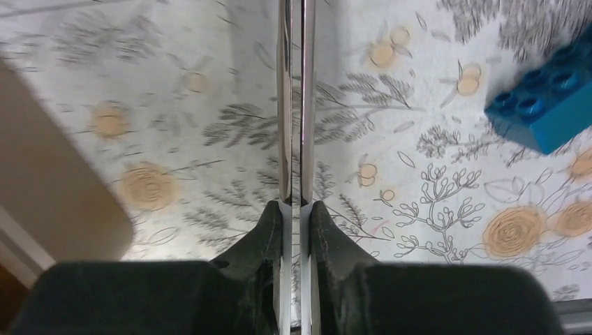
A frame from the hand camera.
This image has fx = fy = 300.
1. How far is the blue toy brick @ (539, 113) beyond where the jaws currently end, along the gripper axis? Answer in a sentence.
Measured along the approach axis, the fingertips are short of the blue toy brick @ (539, 113) by 2.0cm.
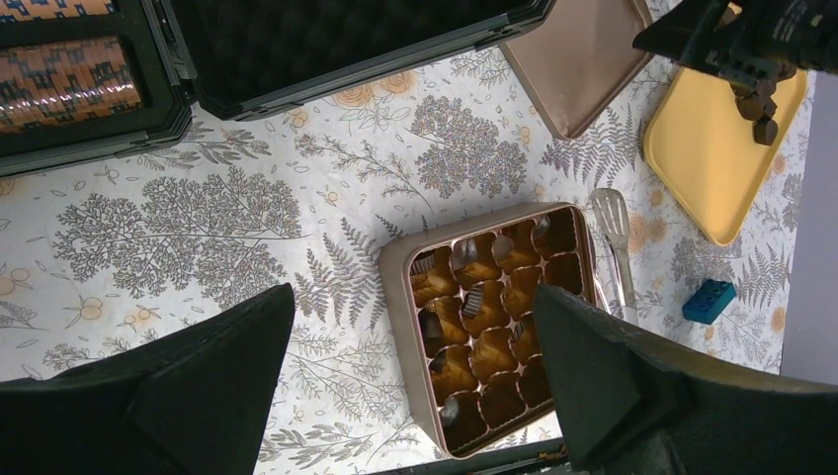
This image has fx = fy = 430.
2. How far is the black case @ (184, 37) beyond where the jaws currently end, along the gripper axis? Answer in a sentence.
Measured along the approach axis, the fingertips are short of the black case @ (184, 37) by 16.6cm.
